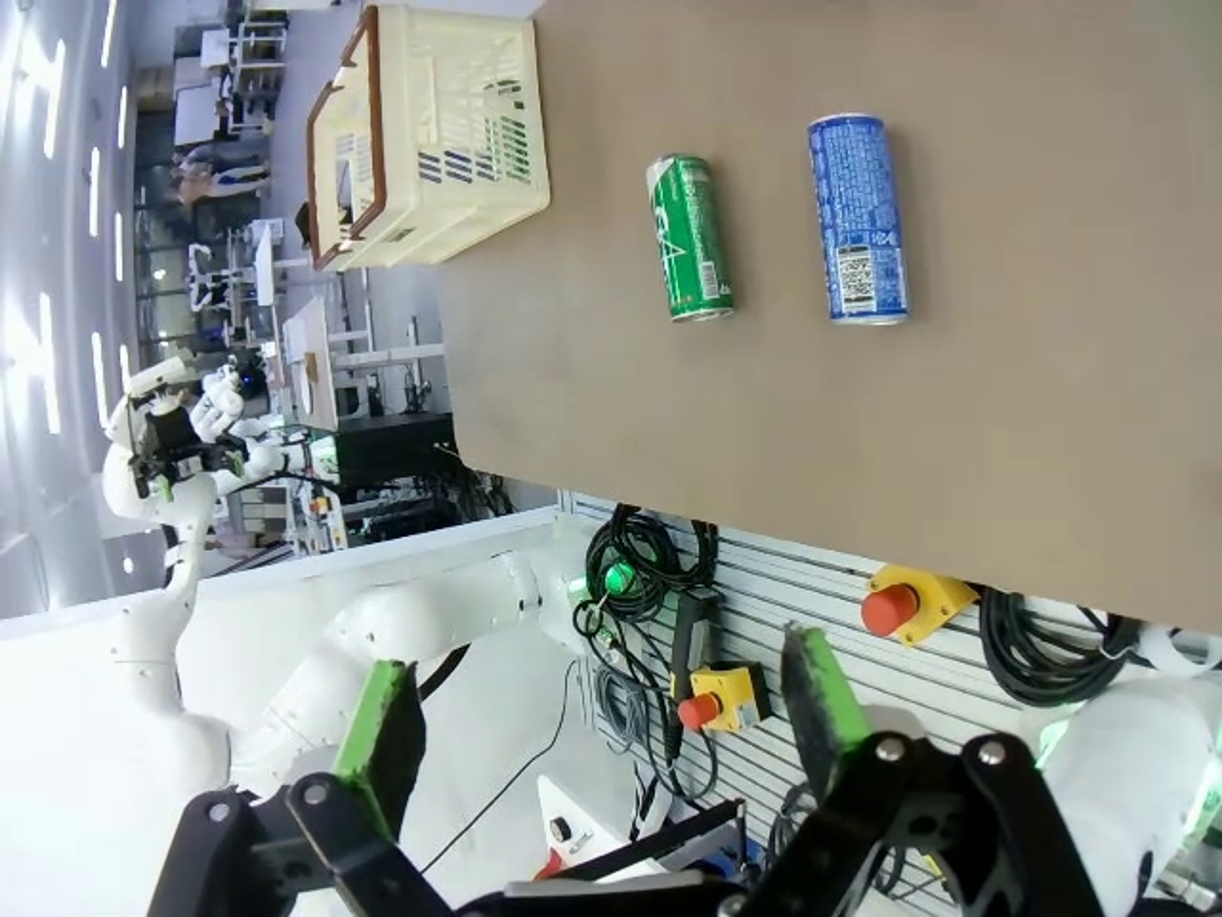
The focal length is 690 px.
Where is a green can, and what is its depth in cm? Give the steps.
Position in the image: (692, 237)
Edges: (656, 242), (718, 231)
Apparent size = sqrt((718 - 656)^2 + (242 - 231)^2) = 63 px
Actual size ≈ 5.1 cm
Distance = focal length * actual size / apparent size = 690 * 5.1 / 63 = 55.9 cm
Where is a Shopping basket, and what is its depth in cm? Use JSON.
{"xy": [438, 132], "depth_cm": 66.8}
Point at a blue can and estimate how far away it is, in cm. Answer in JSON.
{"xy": [856, 216], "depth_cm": 38.9}
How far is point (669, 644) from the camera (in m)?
0.940
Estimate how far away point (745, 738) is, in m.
0.853
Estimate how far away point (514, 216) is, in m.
0.799
